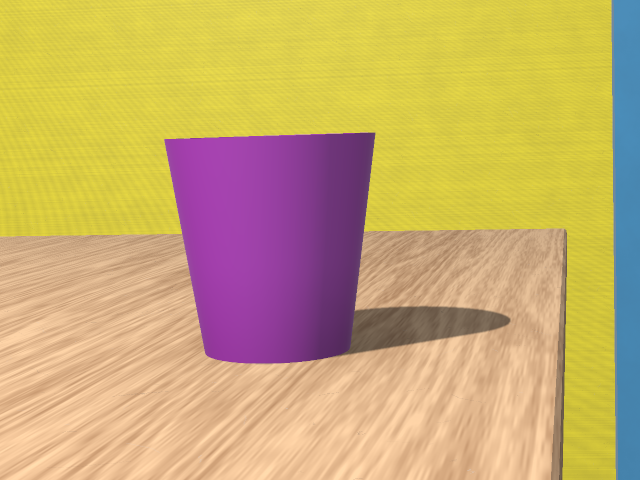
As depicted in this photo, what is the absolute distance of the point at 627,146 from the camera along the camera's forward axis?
1.43 metres

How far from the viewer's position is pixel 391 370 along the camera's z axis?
44.1cm

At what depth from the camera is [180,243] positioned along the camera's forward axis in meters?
0.99

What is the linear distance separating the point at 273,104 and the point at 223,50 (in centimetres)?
18.7

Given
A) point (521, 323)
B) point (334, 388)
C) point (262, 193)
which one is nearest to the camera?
point (334, 388)

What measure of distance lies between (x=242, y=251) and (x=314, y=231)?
0.03 metres

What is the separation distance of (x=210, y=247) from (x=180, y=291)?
230 millimetres

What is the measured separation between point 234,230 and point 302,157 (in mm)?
39

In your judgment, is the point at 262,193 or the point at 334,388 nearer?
the point at 334,388

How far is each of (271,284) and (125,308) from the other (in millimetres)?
190

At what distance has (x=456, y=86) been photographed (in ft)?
9.69

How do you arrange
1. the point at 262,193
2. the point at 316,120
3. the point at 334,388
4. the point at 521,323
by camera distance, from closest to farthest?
the point at 334,388, the point at 262,193, the point at 521,323, the point at 316,120

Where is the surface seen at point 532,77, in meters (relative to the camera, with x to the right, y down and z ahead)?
(0.529, -0.404, 2.932)

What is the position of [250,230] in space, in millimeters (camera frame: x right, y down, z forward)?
(-27, -4, 450)

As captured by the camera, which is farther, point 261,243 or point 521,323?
point 521,323

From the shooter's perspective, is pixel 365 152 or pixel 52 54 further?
pixel 52 54

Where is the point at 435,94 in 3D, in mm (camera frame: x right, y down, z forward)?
(290, -365, 2959)

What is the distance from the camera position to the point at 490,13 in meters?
2.93

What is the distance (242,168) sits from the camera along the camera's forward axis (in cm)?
44.4

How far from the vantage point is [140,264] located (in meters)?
0.84

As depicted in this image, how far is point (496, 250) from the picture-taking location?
852 millimetres

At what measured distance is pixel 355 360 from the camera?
1.518 feet

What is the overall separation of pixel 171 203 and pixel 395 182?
58.1 centimetres
